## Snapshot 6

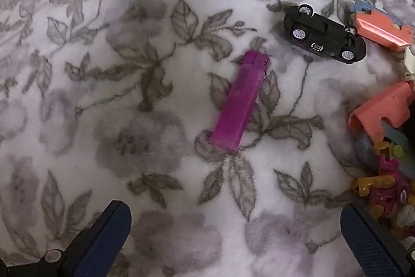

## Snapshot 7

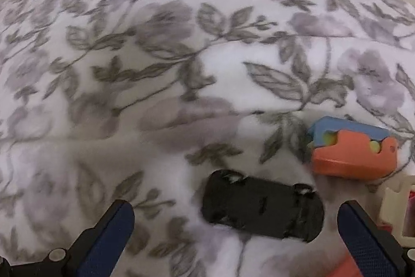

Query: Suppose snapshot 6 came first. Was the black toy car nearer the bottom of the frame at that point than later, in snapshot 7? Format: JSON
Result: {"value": "no"}
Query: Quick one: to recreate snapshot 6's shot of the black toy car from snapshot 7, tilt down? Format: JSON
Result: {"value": "yes"}
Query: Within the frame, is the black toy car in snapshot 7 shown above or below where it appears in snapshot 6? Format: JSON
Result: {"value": "below"}
